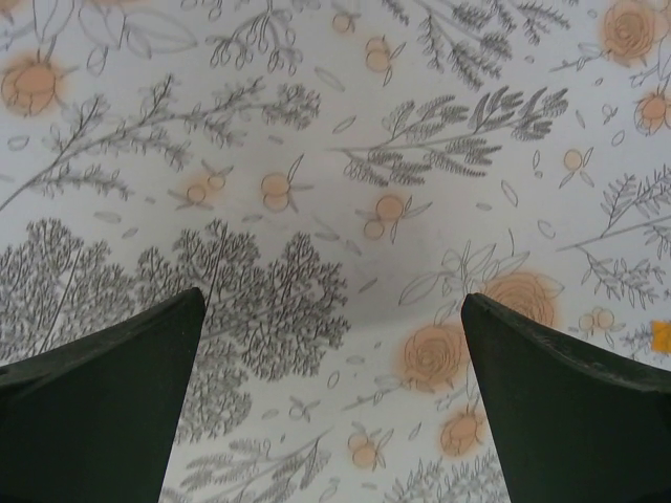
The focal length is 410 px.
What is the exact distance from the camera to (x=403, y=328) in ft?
0.581

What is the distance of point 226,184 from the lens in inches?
6.30

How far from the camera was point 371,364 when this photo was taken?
0.176 m

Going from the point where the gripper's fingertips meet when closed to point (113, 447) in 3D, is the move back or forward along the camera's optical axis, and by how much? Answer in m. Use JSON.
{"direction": "back", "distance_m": 0.059}

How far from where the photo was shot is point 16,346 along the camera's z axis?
0.492 ft

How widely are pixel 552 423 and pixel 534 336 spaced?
0.020 meters

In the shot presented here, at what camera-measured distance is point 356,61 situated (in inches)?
6.54

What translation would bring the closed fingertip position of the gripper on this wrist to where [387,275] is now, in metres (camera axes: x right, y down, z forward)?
(0.023, -0.009, 0.025)

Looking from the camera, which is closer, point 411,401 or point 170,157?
point 170,157

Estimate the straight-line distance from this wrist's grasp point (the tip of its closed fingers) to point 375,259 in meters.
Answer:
0.033

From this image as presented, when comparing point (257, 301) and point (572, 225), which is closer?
point (257, 301)

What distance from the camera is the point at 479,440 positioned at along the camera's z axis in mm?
187

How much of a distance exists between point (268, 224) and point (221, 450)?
93mm

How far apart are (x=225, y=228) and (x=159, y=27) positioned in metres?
0.078

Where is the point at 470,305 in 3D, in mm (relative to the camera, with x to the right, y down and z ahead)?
(46, 19, 143)

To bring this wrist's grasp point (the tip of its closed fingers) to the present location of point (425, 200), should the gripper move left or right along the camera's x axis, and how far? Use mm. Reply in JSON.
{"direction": "right", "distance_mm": 39}

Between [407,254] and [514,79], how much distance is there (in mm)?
90

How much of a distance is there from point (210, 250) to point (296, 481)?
0.103m

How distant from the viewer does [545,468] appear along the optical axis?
92 millimetres

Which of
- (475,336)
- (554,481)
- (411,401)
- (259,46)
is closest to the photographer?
(554,481)

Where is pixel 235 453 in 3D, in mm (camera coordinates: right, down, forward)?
(-42, 83, 167)

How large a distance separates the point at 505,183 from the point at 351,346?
0.321ft

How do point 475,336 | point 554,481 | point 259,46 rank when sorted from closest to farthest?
point 554,481
point 475,336
point 259,46

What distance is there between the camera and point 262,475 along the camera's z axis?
0.170m

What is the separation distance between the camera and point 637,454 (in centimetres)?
6.4

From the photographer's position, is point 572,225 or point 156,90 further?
point 572,225

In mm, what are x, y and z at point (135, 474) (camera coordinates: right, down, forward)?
(-50, 55, 101)
